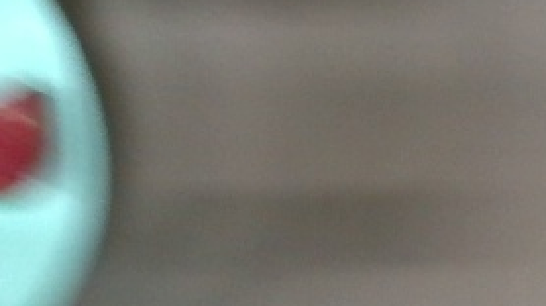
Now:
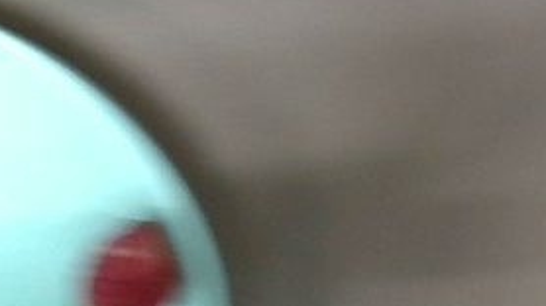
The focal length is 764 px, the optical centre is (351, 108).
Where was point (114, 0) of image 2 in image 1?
out of view
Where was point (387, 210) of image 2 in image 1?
[276, 123]
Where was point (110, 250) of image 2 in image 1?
out of view
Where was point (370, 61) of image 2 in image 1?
out of view
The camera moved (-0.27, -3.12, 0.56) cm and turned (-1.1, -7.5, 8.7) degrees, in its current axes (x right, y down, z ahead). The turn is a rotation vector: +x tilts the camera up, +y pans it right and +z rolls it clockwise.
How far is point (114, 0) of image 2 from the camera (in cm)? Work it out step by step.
In image 1: out of view, so can't triangulate
Estimated depth: about 21.9 cm
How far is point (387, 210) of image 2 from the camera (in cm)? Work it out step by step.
In image 1: (276, 123)
Lens distortion: small
Without the rotation = (276, 123) rotated by (1.1, 7.5, -8.7) degrees = (378, 112)
Disparity in y = 112 - 210 = -98 px
Pixels from centre = 112 - 108 = 4 px
Depth = (focal length * move down - pixels from centre * move ahead) / disparity = (764 * (-3.12) - 4 * 0.56) / (-98) = (-2383.68 - 2.24) / (-98) = -2385.92 / (-98) = 24.3 cm
